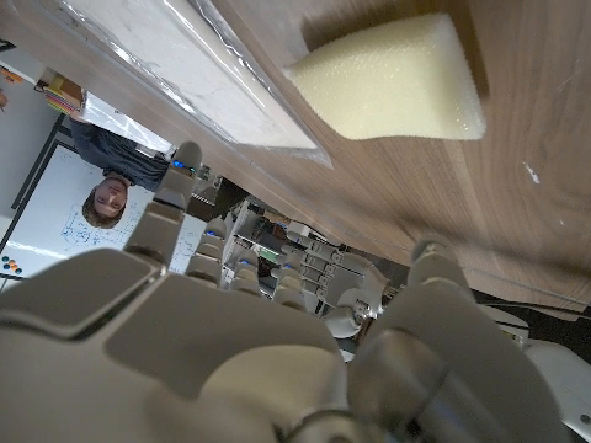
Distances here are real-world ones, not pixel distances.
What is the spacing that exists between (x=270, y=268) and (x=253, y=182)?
1973 millimetres

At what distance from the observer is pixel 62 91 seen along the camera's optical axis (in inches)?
26.55

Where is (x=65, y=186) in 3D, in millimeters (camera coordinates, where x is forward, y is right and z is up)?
(1699, -1402, 196)

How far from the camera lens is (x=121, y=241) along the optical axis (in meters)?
1.95

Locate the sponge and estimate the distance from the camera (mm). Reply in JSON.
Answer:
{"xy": [397, 81], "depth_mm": 138}

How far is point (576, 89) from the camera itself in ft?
0.42

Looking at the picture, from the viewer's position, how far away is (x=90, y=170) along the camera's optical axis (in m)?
1.76

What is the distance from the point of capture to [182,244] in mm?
2236

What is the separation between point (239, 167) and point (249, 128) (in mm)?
257

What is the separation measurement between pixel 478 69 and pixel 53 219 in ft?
7.24

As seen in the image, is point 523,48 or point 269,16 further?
point 269,16

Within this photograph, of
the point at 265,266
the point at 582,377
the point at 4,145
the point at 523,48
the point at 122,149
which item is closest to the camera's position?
the point at 523,48

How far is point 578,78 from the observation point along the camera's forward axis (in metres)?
0.12

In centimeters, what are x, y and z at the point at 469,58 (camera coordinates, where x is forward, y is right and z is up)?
(13.8, 8.8, 7.6)

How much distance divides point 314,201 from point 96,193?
150.4 centimetres

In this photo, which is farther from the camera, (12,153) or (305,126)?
(12,153)

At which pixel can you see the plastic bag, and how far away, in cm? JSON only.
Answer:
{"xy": [187, 62], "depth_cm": 25.6}

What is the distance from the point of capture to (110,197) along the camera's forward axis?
1.52 metres

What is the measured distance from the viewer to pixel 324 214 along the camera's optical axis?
2.082 feet
